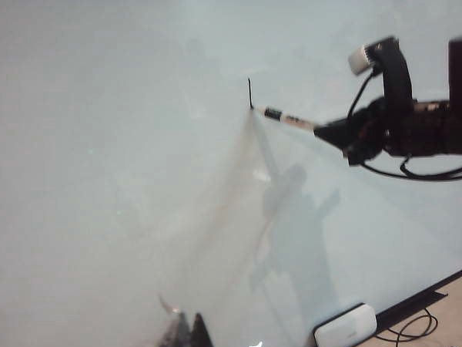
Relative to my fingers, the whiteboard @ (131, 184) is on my left.
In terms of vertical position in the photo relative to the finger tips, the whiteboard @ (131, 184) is further up.
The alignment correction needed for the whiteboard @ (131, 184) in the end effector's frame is 13.0 cm to the left and 17.1 cm down.
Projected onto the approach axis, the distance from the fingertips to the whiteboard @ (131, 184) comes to 39.1 cm.
